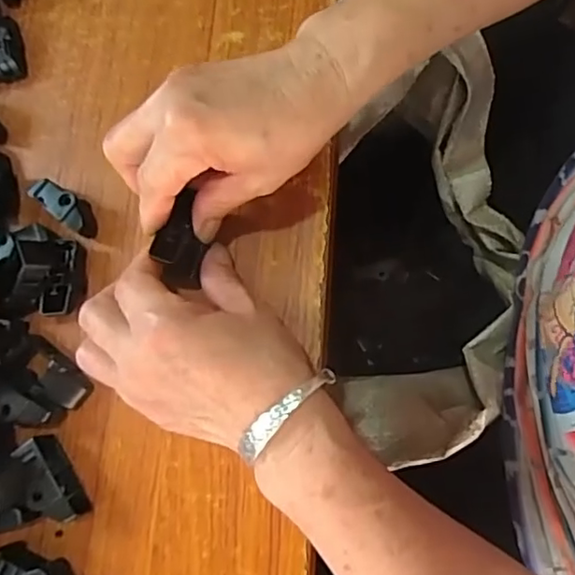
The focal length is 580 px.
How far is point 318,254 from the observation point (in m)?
0.358

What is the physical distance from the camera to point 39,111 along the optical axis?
1.344ft

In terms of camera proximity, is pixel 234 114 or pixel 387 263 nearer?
pixel 234 114

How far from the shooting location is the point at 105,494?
358 millimetres

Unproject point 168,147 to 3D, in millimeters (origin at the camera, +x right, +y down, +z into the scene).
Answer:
(-54, -69, 283)

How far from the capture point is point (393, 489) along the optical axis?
0.941 feet

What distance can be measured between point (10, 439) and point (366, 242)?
1.090ft

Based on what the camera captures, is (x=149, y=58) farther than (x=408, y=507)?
Yes

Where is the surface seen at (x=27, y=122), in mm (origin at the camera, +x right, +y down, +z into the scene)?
(-170, -114, 410)

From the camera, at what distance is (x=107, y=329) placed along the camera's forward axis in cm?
32.5

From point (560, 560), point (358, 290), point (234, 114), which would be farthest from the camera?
point (358, 290)

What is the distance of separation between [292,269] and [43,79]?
22.0 cm

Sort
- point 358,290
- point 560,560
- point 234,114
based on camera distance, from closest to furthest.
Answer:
1. point 234,114
2. point 560,560
3. point 358,290

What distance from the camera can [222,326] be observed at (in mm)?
301

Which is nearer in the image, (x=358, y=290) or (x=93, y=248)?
(x=93, y=248)

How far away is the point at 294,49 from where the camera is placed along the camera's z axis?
288 mm

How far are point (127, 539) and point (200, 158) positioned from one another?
0.217 m

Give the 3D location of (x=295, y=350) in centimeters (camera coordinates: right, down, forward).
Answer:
(0.8, 3.0, 30.6)

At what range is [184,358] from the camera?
29.2cm

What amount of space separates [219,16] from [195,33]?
20mm

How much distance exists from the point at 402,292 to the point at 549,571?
255mm

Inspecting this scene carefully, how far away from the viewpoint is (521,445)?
0.410 meters

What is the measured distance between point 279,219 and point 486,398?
20.0 cm
